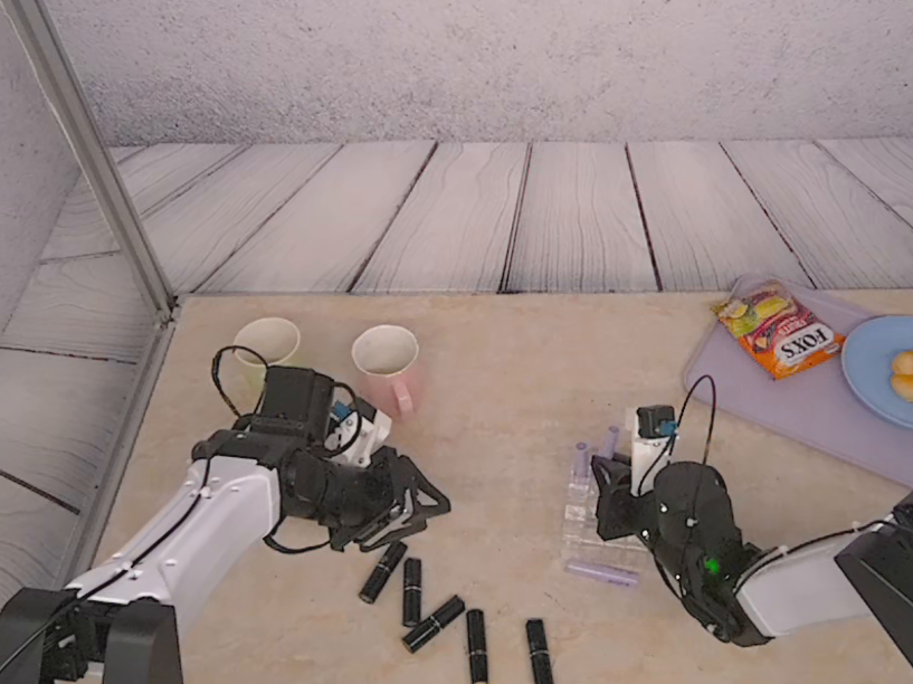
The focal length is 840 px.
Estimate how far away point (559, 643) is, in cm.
90.4
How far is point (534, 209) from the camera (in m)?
1.16
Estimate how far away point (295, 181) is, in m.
1.13
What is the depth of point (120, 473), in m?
1.06
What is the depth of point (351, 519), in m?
0.77
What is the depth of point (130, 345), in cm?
118.7
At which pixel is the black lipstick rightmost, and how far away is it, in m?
(540, 652), 0.882 m
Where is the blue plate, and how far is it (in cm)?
(910, 371), 109.7 cm
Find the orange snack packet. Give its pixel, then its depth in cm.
(786, 339), 113.5 cm
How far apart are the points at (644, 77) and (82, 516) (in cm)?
88.2
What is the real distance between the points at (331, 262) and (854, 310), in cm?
76.0
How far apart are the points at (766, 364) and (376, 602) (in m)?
0.59
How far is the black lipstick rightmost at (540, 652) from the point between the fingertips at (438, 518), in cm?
17.8
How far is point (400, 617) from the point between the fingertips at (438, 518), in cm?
13.6
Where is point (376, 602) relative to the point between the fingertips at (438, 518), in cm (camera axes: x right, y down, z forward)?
-7.5, 10.6, 6.7
